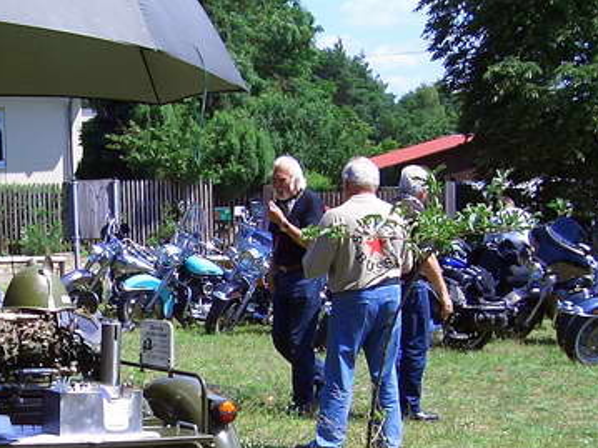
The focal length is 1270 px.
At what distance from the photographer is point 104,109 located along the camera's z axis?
121 feet

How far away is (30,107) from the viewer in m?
33.7

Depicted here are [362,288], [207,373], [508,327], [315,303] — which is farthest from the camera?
[508,327]

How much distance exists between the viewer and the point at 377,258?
26.1 ft

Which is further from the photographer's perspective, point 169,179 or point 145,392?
point 169,179

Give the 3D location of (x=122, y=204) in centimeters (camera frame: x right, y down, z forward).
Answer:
(-426, -49, 3044)

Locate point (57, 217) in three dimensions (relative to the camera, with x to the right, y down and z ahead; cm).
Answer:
(-577, -17, 2990)

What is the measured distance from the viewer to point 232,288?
15712mm

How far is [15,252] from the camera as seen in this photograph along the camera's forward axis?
2907 centimetres

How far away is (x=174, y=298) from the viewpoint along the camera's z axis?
1618 cm

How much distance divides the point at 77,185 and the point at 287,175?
2042cm

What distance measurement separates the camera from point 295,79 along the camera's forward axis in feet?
202

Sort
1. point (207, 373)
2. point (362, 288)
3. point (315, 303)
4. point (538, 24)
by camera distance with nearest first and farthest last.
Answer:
1. point (362, 288)
2. point (315, 303)
3. point (207, 373)
4. point (538, 24)

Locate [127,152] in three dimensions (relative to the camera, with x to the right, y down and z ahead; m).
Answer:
(-4.72, -1.99, 34.74)

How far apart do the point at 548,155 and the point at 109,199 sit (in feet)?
33.0

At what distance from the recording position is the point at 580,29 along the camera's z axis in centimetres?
2762

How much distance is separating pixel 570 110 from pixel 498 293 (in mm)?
12634

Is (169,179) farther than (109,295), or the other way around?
(169,179)

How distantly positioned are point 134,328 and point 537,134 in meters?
14.8

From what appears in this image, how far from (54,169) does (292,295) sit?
25426 mm

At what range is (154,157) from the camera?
31.7 meters

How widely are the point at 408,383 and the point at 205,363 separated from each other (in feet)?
10.8

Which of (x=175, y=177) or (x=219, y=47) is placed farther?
(x=175, y=177)
